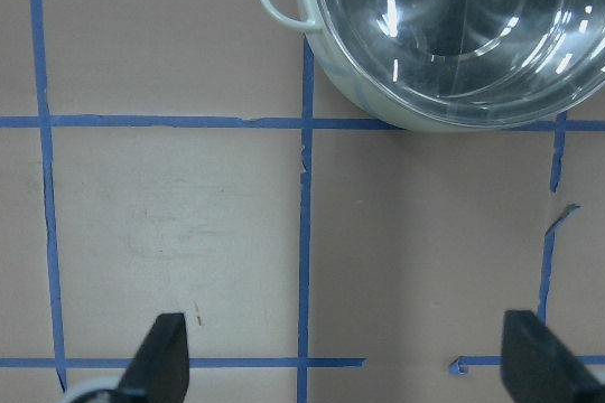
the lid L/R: right
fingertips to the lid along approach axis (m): 0.30
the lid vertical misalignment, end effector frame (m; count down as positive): -0.10
